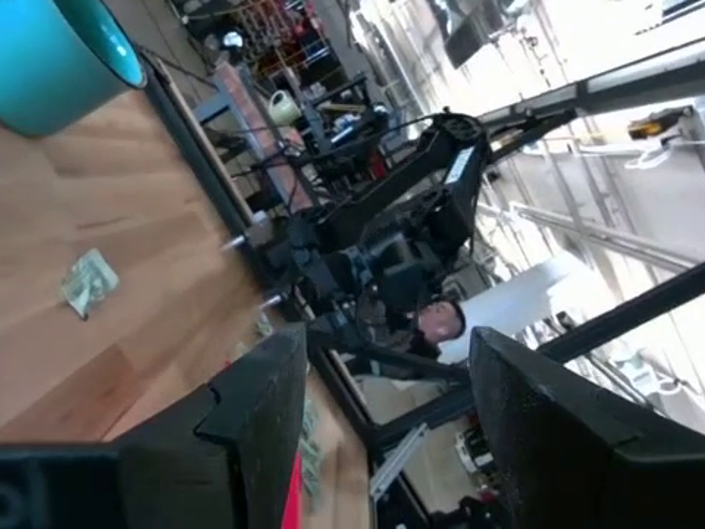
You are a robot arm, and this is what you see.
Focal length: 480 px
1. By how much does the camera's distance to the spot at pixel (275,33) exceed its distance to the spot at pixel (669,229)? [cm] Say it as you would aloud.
One hundred seventeen centimetres
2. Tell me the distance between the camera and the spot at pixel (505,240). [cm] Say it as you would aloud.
Four hundred fifty-six centimetres
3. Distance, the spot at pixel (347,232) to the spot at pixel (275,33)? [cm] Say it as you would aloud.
Four hundred eighteen centimetres
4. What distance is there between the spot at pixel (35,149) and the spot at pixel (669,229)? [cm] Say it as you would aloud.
Three hundred sixty-two centimetres
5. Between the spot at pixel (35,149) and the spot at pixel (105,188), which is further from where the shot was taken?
The spot at pixel (105,188)
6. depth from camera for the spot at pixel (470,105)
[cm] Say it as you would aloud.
Four hundred thirty-eight centimetres
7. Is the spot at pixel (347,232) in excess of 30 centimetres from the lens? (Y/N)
Y
